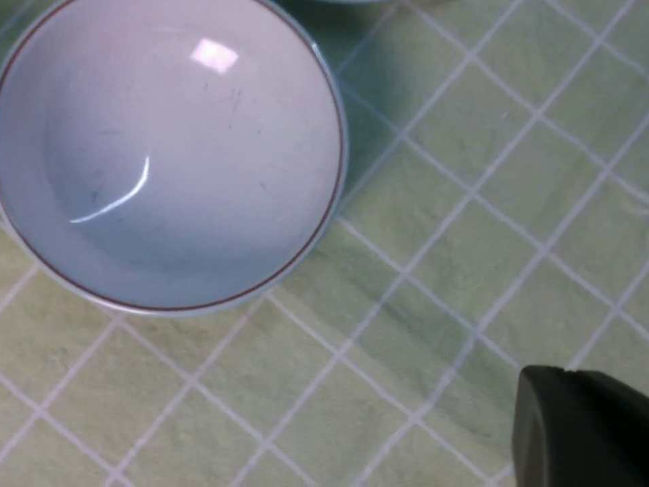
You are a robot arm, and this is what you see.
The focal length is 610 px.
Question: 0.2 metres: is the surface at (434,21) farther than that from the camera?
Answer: yes

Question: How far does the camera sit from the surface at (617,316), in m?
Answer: The depth is 0.264 metres.

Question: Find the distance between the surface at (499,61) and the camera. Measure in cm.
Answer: Around 27.3 centimetres.

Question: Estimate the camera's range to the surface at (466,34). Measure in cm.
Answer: The surface at (466,34) sits about 27.4 centimetres away.

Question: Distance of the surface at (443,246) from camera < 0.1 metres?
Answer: no

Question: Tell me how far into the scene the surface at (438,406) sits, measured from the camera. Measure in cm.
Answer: Looks like 25.7 centimetres.

